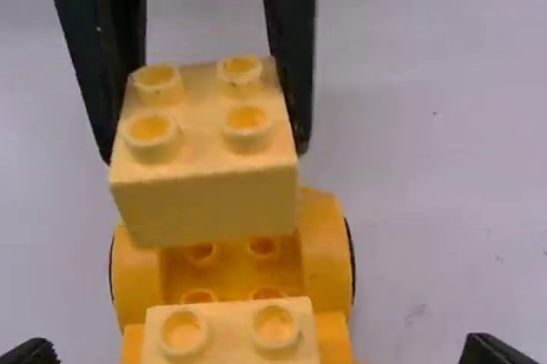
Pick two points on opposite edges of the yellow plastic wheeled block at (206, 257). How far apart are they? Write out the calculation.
Real size ≈ 5.5 cm
Edge pixels: (111, 262), (350, 251)
Size in pixels = √((350 - 111)² + (262 - 251)²) = 239 px
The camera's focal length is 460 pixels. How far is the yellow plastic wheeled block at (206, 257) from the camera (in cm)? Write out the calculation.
Distance from the camera = focal length · real size / size in pixels = 460 · 5.5 / 239 = 10.6 cm
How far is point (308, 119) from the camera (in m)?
0.09
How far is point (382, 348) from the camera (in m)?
0.12
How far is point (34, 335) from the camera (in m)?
0.13
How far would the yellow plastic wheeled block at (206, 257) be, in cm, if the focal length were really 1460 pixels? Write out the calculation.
Distance from the camera = focal length · real size / size in pixels = 1460 · 5.5 / 239 = 33.6 cm
